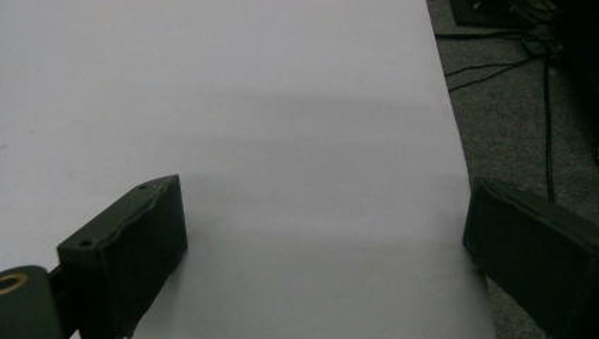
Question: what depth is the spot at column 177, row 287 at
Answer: 0.087 m

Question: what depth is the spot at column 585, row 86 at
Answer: 0.995 m

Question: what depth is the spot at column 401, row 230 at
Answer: 0.104 m

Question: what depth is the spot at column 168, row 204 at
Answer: 0.077 m

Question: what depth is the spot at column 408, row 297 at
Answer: 0.095 m

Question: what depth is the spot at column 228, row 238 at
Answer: 0.087 m

